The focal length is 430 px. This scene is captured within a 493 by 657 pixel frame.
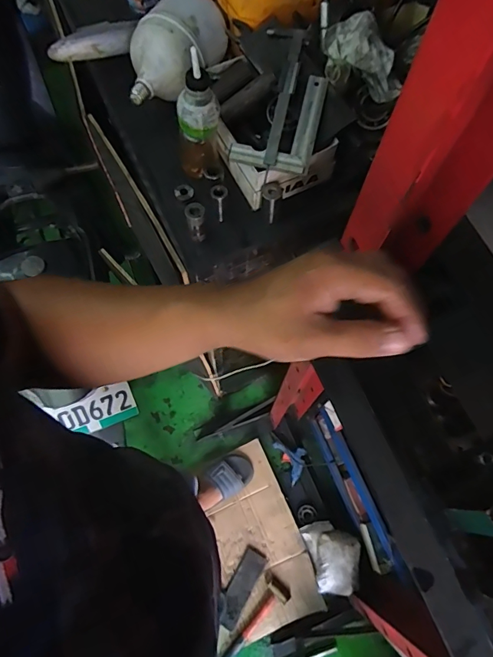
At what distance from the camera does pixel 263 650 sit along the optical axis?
1209mm

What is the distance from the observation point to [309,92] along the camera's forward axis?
605mm

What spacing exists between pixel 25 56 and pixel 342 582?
1788mm

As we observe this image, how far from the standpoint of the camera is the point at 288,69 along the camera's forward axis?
24.17 inches

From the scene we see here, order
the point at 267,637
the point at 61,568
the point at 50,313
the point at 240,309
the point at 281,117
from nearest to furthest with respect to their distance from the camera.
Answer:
the point at 61,568
the point at 240,309
the point at 50,313
the point at 281,117
the point at 267,637

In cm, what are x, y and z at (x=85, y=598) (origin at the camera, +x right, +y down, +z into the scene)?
(-9.1, 15.3, 24.2)

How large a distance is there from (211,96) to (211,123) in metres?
0.03

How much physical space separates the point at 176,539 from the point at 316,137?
20.70 inches

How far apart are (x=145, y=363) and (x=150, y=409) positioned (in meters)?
1.14

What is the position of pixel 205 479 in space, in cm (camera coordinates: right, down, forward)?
(-12.5, 45.8, 129.7)

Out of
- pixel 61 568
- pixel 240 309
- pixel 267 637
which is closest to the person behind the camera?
pixel 61 568

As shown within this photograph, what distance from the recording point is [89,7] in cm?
85.3

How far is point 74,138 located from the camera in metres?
1.58

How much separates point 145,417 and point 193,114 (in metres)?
1.09

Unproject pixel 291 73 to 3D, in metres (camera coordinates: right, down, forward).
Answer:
(0.064, -0.366, 0.612)

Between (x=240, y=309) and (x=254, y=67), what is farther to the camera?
(x=254, y=67)

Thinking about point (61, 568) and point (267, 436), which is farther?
point (267, 436)

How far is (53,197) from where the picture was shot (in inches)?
59.91

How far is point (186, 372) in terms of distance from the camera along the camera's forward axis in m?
1.50

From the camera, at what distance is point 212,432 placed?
1.40m

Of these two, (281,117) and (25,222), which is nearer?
(281,117)

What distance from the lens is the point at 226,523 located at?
1317mm

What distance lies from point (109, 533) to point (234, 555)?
3.720ft
